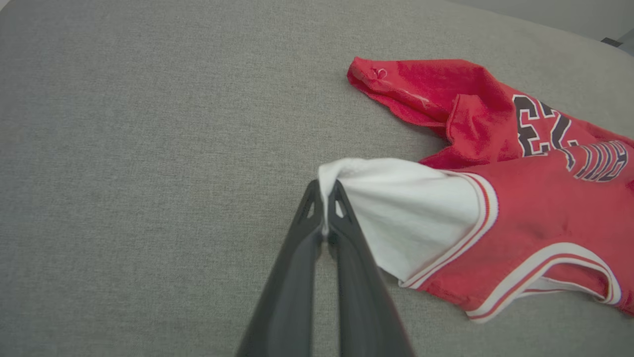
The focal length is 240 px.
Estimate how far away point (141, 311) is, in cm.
16.3
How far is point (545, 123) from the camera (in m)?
0.248
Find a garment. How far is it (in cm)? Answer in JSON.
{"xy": [531, 238], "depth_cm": 18.8}
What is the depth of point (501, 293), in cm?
18.8
